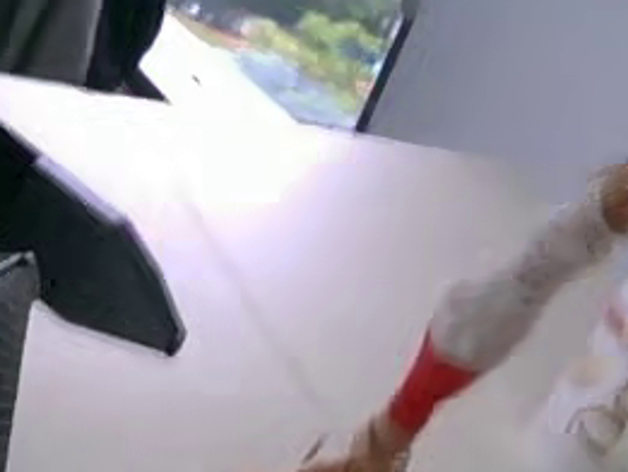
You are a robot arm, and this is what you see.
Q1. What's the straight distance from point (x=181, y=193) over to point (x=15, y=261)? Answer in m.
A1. 0.515 metres

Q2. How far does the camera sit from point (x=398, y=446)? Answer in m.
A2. 0.242 metres

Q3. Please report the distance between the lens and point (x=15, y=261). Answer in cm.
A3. 9.8 centimetres

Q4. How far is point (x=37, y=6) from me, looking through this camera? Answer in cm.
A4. 95.2 centimetres

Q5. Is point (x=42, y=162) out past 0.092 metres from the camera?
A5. Yes

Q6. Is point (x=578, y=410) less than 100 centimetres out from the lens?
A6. Yes

